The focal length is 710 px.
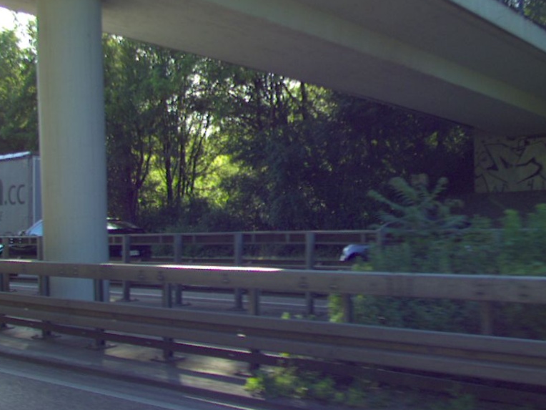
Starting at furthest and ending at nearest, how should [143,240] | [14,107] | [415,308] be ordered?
[14,107], [143,240], [415,308]

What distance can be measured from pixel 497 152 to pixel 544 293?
978 inches

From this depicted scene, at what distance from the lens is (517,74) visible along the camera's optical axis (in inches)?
832

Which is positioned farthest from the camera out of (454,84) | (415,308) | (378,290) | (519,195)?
(519,195)

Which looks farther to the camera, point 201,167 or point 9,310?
point 201,167

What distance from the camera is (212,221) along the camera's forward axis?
3156 centimetres

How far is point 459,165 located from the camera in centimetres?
3208

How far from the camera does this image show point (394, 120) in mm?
26244

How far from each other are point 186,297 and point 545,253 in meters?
7.57

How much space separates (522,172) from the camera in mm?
28485

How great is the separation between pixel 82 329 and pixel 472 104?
1626 cm

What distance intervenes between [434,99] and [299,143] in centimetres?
817

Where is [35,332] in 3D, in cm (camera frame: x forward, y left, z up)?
(1029, 350, -182)

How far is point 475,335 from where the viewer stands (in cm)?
519

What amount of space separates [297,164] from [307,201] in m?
1.72

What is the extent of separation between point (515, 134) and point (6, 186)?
19243mm

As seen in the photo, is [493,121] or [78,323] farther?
[493,121]

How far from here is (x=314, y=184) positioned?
27879 mm

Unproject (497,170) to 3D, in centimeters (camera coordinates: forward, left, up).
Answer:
(2907, -896, 131)

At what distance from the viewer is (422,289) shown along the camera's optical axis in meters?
5.69

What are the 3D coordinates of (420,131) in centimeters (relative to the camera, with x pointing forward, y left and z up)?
(3145, -637, 310)

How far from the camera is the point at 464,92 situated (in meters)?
20.4

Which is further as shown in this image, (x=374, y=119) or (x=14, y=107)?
(x=14, y=107)
